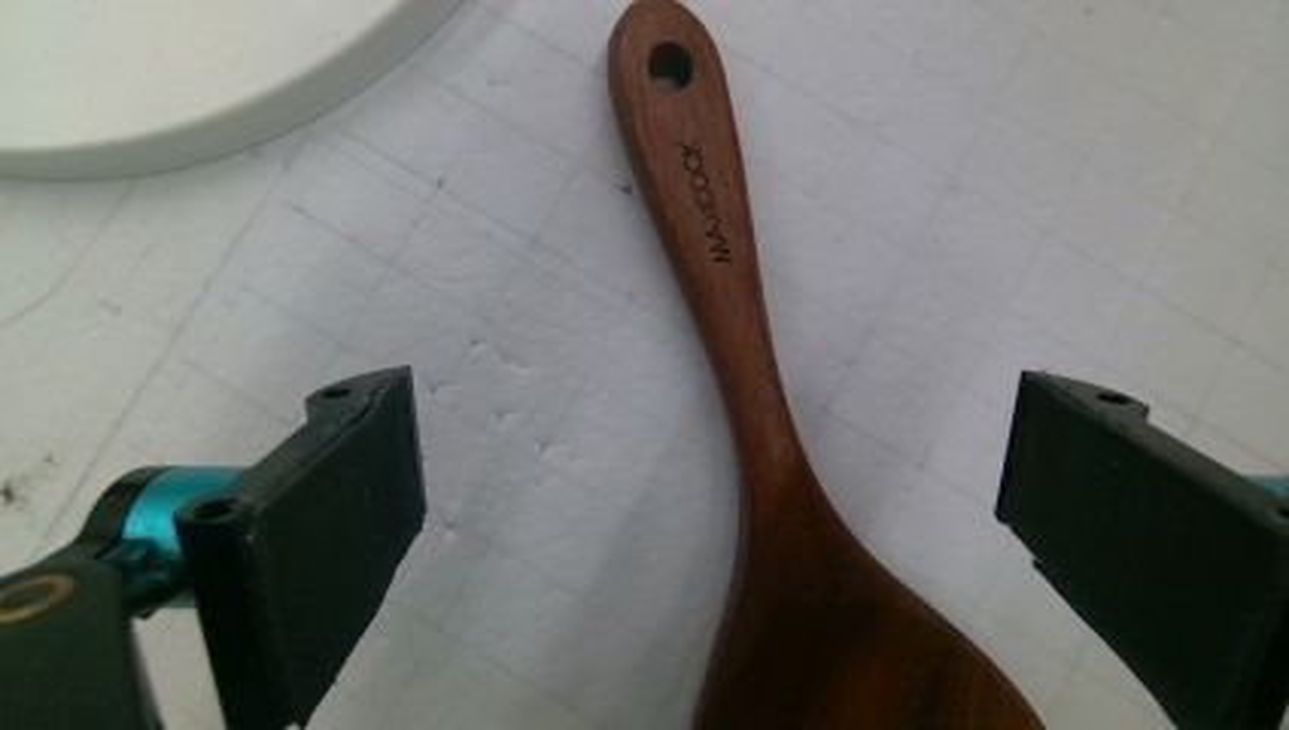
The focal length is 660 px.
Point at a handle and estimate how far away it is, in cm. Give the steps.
Location: (670, 89)
Endpoints: (660, 238), (749, 219)
Apparent size = √((749 - 660)² + (238 - 219)²) = 91 px
Real size ≈ 1.8 cm
Distance = focal length · real size / apparent size = 660 · 1.8 / 91 = 13.1 cm
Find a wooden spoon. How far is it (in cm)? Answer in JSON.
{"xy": [840, 655], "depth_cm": 11.6}
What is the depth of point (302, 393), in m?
0.137
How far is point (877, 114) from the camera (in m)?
0.145
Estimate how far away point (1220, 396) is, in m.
0.144
